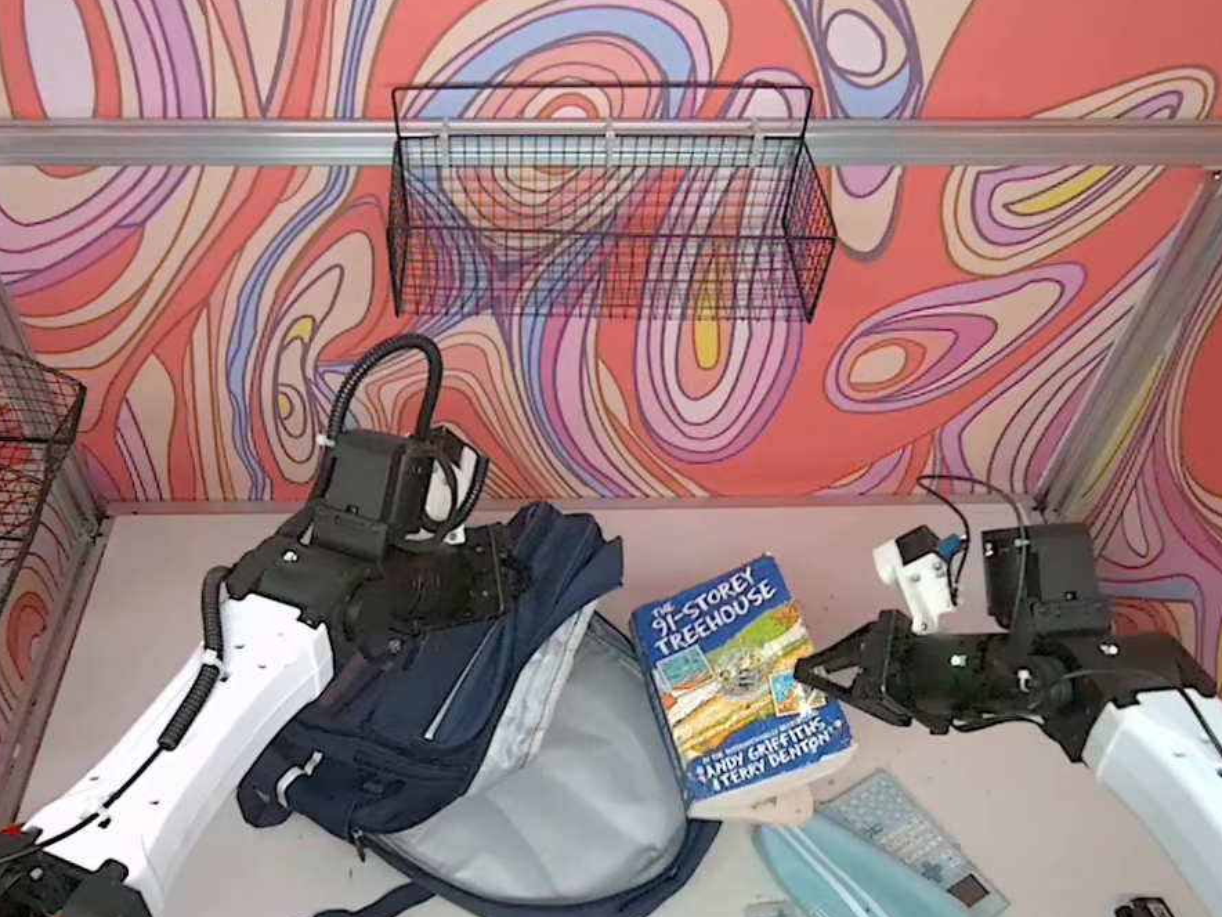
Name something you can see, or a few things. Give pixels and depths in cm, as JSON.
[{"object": "grey calculator", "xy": [878, 802], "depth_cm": 96.6}]
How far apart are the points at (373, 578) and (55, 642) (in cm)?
71.5
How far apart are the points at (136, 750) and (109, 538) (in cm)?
79.3
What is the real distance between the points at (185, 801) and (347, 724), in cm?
42.4
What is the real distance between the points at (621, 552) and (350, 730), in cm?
28.8
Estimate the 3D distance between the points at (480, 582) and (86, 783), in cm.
32.0
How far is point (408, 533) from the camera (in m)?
0.68
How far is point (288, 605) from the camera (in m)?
0.57
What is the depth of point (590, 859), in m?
0.91
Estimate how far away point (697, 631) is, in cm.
86.5
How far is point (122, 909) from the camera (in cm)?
43.5
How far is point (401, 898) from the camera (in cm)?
91.1
